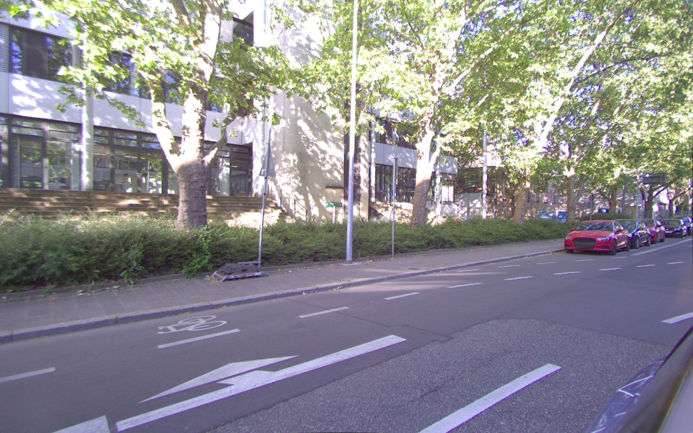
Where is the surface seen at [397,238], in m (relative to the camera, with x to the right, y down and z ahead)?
(1.99, 0.89, 12.81)

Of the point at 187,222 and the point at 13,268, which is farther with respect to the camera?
the point at 187,222

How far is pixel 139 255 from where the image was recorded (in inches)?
276

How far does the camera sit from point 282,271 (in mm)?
8874

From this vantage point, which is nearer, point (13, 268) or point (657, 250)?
point (13, 268)

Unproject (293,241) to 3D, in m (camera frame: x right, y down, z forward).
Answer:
(-1.35, 0.80, 10.15)

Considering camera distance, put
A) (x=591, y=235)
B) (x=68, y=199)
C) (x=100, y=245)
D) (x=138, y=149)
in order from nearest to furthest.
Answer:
(x=100, y=245) → (x=68, y=199) → (x=591, y=235) → (x=138, y=149)

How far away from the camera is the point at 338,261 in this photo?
413 inches

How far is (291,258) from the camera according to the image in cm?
961

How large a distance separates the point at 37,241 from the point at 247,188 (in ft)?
60.4

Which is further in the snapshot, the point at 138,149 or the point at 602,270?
the point at 138,149

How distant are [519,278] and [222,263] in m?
7.16

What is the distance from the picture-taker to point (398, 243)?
12.2m

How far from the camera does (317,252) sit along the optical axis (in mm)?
10231

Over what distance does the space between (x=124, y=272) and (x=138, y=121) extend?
570 cm

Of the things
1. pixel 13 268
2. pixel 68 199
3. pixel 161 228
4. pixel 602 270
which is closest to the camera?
pixel 13 268

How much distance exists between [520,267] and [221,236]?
8.51 meters

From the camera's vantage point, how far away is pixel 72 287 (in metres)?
6.49

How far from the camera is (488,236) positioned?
1649 cm

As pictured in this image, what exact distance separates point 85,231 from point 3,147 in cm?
1302

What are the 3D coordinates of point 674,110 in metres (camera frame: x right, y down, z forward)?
(25.87, -7.61, 27.85)

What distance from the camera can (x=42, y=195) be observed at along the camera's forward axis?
12732 mm

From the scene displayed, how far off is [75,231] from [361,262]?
6.87 m
